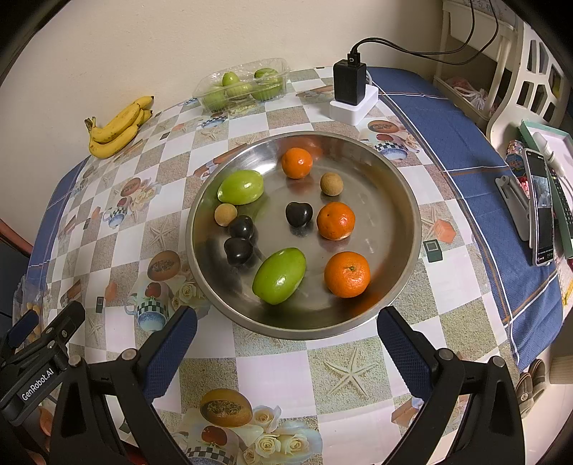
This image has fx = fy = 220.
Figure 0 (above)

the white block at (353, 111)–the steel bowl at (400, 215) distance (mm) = 180
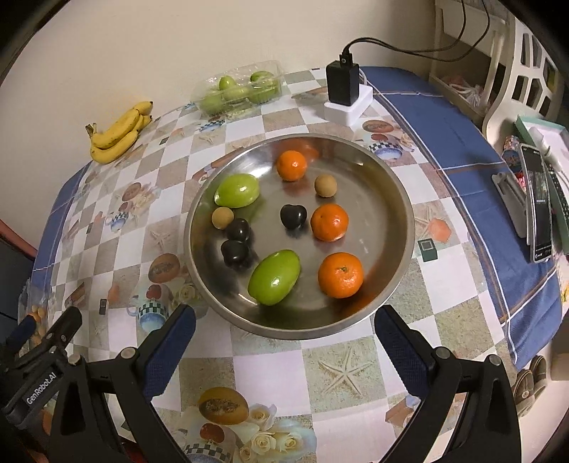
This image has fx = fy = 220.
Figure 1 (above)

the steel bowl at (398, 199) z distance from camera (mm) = 192
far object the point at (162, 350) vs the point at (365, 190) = point at (365, 190)
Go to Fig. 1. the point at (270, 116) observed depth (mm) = 329
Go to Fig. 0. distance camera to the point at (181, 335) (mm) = 82
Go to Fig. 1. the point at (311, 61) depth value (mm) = 386
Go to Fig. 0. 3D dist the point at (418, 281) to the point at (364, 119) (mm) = 260
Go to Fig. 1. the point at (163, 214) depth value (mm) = 278
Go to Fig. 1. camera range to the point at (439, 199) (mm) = 212
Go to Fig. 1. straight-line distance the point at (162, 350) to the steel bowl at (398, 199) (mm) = 221
